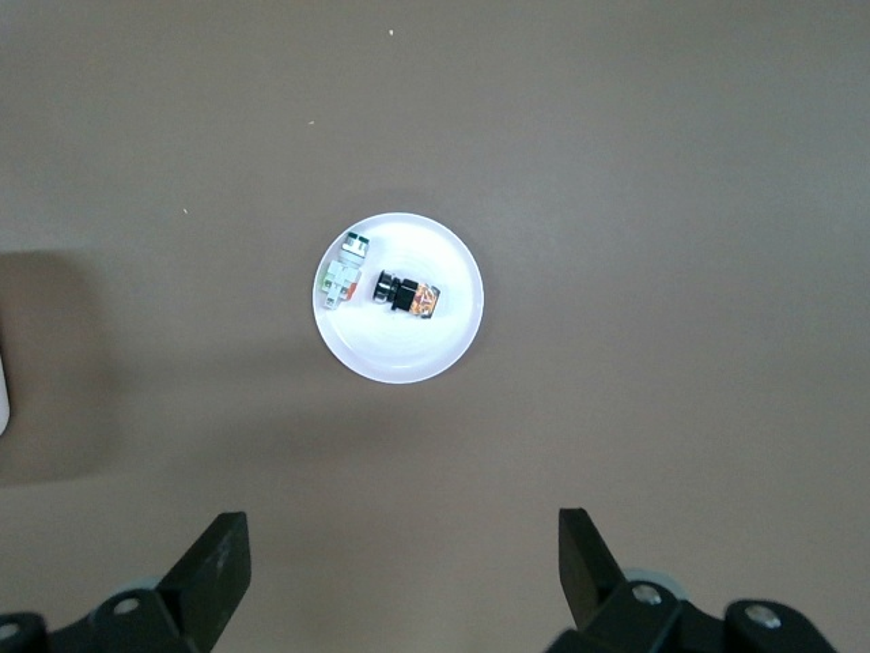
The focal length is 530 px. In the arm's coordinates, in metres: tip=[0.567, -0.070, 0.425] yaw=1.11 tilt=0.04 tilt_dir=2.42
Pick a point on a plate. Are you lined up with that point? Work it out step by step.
Plate: at (388, 346)
Where the gripper would land: (421, 351)
Error right in the picture ≈ -0.037 m
Error up in the picture ≈ 0.006 m
Picture right, in the arm's axes = (cos(yaw), sin(yaw)) = (cos(1.11), sin(1.11)) = (0.445, 0.896)
Picture up, in the arm's axes = (-sin(yaw), cos(yaw)) = (-0.896, 0.445)
Move = error right × picture right + error up × picture up = -0.037 × (0.445, 0.896) + 0.006 × (-0.896, 0.445) = (-0.022, -0.030) m
Goal = tip + move = (0.567, -0.070) + (-0.022, -0.030) = (0.545, -0.100) m
Distance to move = √((-0.022)² + (-0.030)²) = 0.037 m
Lined up (within 0.02 m)? 0.037 ≥ 0.02, so no
